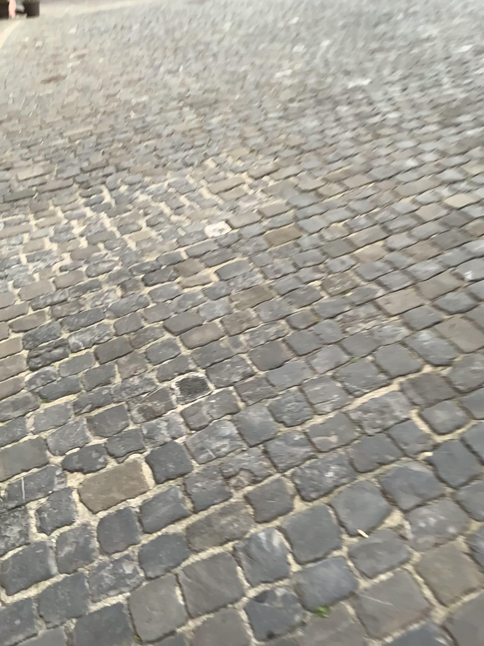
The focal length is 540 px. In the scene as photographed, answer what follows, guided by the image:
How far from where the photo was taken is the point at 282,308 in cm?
222

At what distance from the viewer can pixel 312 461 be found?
1611mm

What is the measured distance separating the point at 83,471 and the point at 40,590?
37 cm

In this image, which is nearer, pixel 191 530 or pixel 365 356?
pixel 191 530

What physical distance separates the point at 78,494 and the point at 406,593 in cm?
95

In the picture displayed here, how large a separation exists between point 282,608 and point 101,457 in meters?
0.75

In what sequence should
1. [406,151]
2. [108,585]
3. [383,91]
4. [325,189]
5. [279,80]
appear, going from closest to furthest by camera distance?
[108,585] → [325,189] → [406,151] → [383,91] → [279,80]

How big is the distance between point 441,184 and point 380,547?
214cm

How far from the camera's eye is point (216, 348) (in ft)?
6.82

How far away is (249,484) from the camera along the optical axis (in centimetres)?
158

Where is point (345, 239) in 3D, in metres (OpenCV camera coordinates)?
(0.49, -0.39, 2.56)

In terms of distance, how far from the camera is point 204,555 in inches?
55.9

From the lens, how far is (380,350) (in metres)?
1.95

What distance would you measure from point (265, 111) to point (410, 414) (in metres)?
3.32

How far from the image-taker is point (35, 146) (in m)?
4.33

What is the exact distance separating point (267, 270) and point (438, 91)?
2745mm

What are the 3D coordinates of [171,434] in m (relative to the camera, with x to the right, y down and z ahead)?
(-0.24, 0.37, 1.76)

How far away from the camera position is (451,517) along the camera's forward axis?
1.42 meters

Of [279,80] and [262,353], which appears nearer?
[262,353]

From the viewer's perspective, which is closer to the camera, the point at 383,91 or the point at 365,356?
the point at 365,356

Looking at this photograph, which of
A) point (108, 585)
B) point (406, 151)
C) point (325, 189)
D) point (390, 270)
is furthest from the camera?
point (406, 151)

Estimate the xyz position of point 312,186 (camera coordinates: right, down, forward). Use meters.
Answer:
(0.40, -0.77, 3.08)

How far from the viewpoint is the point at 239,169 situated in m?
3.44
